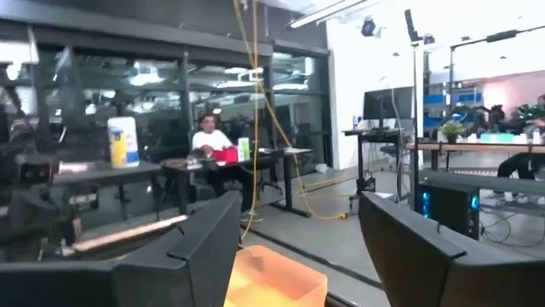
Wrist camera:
Checking pixel <268, 93> against pixel <15, 217>, the farther from the camera turns out to be pixel <268, 93>.
The distance from the camera to pixel <384, 165> is 4.95m.
Between pixel <159, 69> and pixel <463, 147>, the object deeper in the scene is pixel <159, 69>.
Measured from the camera, the farther of pixel <157, 129> and pixel <243, 33> is pixel <243, 33>.
The straight-line distance between pixel <159, 69> and pixel <157, 129> is 0.77m.
